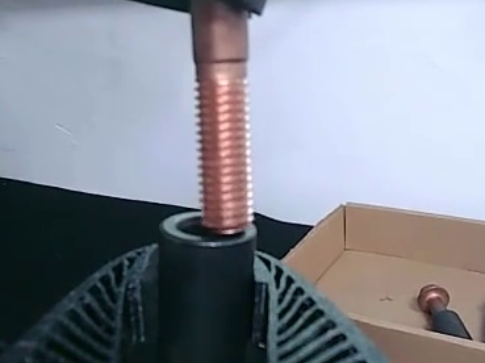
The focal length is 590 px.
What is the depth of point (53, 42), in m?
0.630
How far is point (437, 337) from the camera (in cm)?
31.0
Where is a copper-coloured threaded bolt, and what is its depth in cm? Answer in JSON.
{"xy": [220, 25], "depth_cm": 10.1}
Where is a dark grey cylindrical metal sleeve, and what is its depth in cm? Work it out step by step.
Pixel: (205, 268)
Opposite edges: (159, 311), (251, 314)
Size in the image = √((251 - 159)² + (314 - 311)²) = 92 px
True size ≈ 1.8 cm
Distance from the camera = focal length · true size / size in the image = 590 · 1.8 / 92 = 11.5 cm
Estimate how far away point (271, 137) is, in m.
0.535
